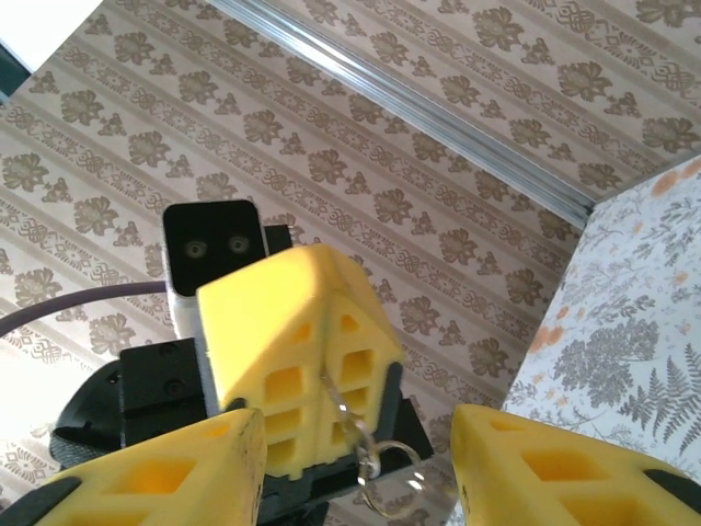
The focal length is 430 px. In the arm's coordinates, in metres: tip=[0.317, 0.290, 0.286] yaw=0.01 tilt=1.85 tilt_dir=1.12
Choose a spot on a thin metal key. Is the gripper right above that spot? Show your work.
Thin metal key: pixel (340, 409)
Spot straight below the gripper: (359, 425)
Offset right in the picture ~ -0.003 m
Offset up in the picture ~ 0.019 m
Picture right, in the arm's axes = (cos(yaw), sin(yaw)) = (cos(0.01), sin(0.01)) = (1.000, 0.010)
Picture up, in the arm's axes = (-sin(yaw), cos(yaw)) = (-0.010, 1.000)
Move = offset right * picture right + offset up * picture up = -0.003 * (1.000, 0.010) + 0.019 * (-0.010, 1.000) = (-0.003, 0.019) m
New position = tip + move = (0.317, 0.290) + (-0.003, 0.019) = (0.314, 0.309) m
Distance to move = sqrt((-0.003)**2 + 0.019**2) = 0.019 m
Lined up (within 0.02 m)? 0.019 < 0.02, so yes
